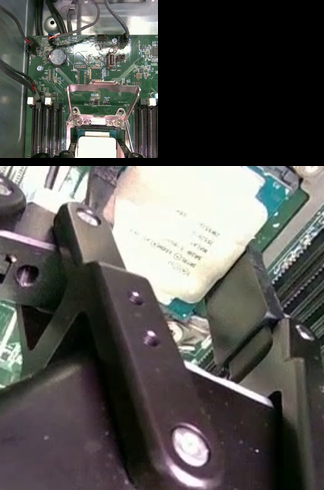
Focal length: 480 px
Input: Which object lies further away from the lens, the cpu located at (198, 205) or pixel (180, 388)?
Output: Out of the cpu located at (198, 205) and pixel (180, 388), the one further from the camera is the cpu located at (198, 205).
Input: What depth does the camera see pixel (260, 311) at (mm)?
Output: Seen from the camera, pixel (260, 311) lies at a depth of 121mm.
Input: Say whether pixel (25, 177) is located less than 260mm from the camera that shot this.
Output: Yep
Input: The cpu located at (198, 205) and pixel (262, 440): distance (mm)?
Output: The actual distance between the cpu located at (198, 205) and pixel (262, 440) is close to 77mm.
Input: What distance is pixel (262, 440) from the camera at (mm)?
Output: The photo places pixel (262, 440) at a depth of 80mm.
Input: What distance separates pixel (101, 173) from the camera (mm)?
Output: Pixel (101, 173) appears at a camera distance of 132mm.
